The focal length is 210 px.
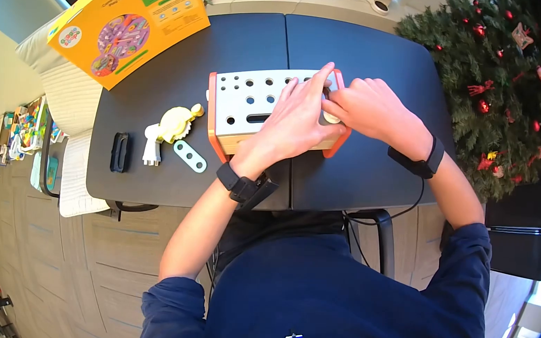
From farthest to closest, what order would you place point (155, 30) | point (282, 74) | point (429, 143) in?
point (155, 30), point (282, 74), point (429, 143)

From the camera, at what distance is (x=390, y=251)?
47.0 cm

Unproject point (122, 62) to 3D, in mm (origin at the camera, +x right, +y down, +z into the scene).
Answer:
(-426, -315, 455)

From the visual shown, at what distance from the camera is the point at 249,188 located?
28.7 centimetres

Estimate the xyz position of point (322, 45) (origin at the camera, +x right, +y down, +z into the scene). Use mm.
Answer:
(157, -361, 540)

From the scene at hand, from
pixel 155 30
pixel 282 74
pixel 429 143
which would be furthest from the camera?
pixel 155 30

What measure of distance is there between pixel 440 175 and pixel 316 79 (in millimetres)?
230

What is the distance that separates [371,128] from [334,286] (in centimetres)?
27.1

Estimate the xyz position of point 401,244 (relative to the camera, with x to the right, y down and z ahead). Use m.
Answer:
(0.907, 0.513, 1.206)

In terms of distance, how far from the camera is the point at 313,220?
0.592m

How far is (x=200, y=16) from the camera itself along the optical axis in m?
0.491

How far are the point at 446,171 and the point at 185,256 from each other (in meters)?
0.396

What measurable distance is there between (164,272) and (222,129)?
251 mm

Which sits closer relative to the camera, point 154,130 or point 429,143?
point 429,143

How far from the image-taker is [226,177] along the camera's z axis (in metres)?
0.278

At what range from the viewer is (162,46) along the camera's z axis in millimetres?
506

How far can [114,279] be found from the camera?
1.043 meters

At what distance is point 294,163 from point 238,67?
29.4 cm

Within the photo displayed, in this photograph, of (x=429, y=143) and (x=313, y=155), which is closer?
(x=429, y=143)

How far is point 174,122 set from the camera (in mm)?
463

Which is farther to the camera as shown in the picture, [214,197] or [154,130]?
[154,130]

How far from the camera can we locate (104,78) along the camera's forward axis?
457 millimetres

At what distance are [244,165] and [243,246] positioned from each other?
33.4cm
